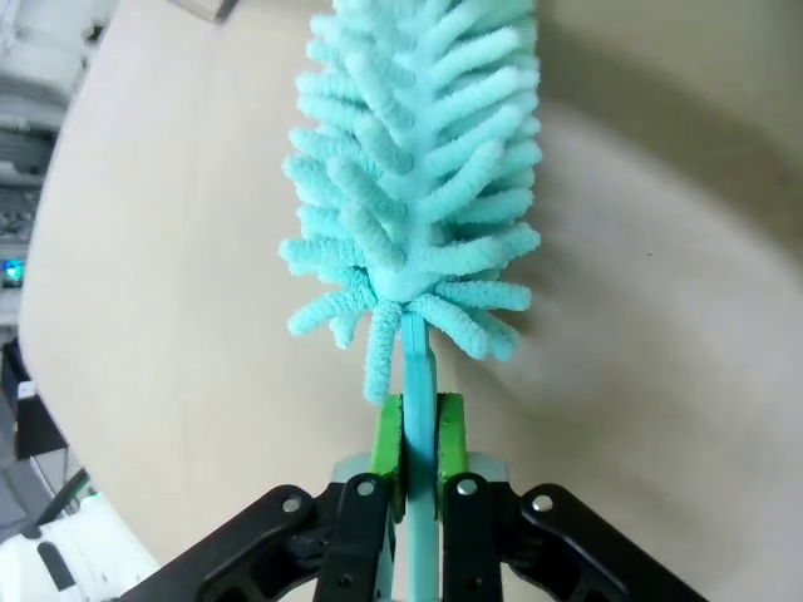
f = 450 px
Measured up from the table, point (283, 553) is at 0.114 metres.
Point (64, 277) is 0.000 metres above the table.
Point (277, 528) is 0.115 metres above the table.
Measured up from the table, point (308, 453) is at 0.000 metres.
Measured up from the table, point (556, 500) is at 0.085 metres.
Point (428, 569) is 0.069 metres above the table.
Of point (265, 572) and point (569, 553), point (569, 553) is lower.
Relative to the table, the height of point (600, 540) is 0.096 metres.
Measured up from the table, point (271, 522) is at 0.115 metres.
